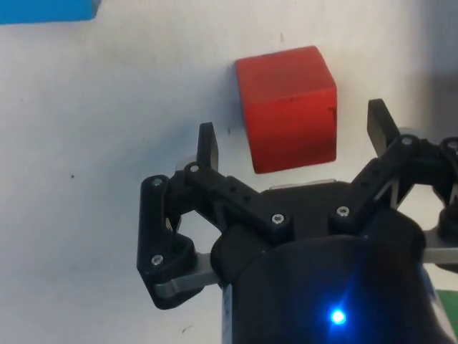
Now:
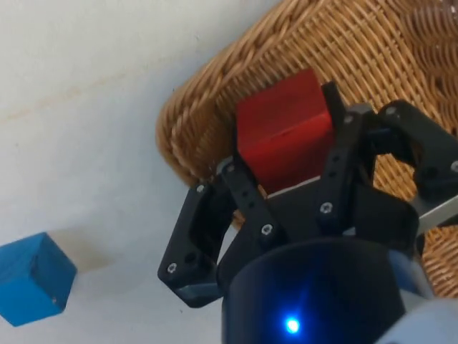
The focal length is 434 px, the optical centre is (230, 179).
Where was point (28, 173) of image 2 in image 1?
out of view
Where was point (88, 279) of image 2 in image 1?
[117, 19]
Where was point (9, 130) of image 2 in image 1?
out of view
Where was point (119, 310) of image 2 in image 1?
[139, 102]
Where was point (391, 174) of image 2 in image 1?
out of view
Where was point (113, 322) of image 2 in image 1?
[121, 122]
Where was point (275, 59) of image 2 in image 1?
out of view
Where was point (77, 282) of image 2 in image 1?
[97, 16]
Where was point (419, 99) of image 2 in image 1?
out of view
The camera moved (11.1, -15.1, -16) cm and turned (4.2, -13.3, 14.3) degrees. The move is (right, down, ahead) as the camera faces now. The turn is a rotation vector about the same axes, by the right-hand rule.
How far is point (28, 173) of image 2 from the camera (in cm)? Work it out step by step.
Same point in image 1: out of view, so can't triangulate
Estimated depth ≈ 33.7 cm
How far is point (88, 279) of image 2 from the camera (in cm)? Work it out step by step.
Same point in image 1: (117, 19)
Lens distortion: small
With the camera's turn undone = (117, 19) rotated by (-4.2, 13.3, -14.3) degrees = (191, 78)
Parallax in y = 78 - 279 = -201 px
Pixels from centre = 78 - 179 = -101 px
Depth = (focal length × move down - pixels from centre × move ahead) / parallax = (434 × (-15.1) - (-101) × (-16)) / (-201) = (-6553.4 - 1616) / (-201) = -8169.4 / (-201) = 40.6 cm
